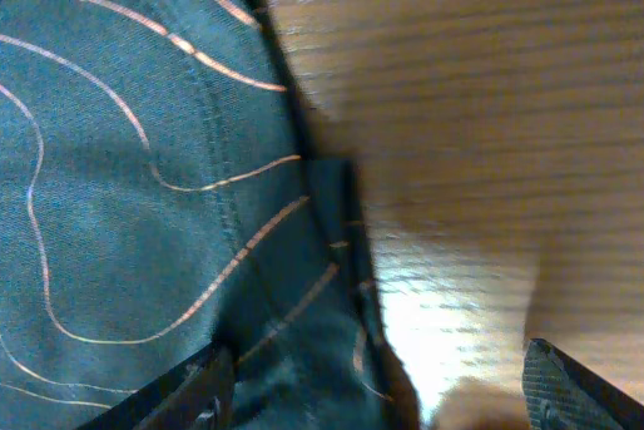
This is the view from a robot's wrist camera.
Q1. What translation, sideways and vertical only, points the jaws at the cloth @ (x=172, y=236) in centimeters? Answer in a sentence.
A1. The in-plane displacement between the gripper axis and the cloth @ (x=172, y=236) amounts to 4.9 cm to the left and 2.8 cm up.

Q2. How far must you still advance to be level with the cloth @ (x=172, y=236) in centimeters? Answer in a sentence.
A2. In the gripper's forward direction, the gap from the tips to the cloth @ (x=172, y=236) measures 1.5 cm.

